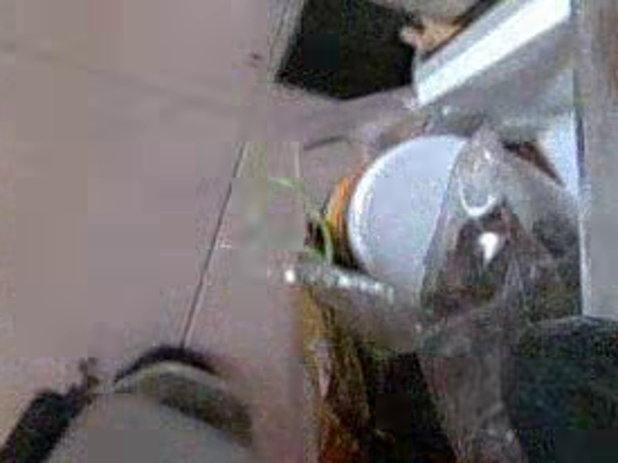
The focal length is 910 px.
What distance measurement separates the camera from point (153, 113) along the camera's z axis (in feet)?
2.029

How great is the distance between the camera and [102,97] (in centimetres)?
61.3

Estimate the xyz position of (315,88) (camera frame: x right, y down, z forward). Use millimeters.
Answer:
(3, -96, 623)

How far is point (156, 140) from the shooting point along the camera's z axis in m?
0.619

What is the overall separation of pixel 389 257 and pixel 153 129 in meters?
0.275

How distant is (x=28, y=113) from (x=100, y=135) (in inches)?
2.05

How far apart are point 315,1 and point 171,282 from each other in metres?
0.211

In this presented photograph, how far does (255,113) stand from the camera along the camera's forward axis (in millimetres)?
628

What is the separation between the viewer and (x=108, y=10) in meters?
0.611

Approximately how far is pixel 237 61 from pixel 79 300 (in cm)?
19.7

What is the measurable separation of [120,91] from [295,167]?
132mm

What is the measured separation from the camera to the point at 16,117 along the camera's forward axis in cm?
60.4

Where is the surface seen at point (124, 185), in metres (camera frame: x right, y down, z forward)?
(-0.128, -0.031, 0.617)

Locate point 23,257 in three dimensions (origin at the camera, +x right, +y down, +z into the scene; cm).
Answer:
(-19.7, 1.8, 60.6)

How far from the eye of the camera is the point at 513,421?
0.358ft

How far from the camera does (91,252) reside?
61.4 centimetres

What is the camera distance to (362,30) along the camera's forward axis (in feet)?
2.002
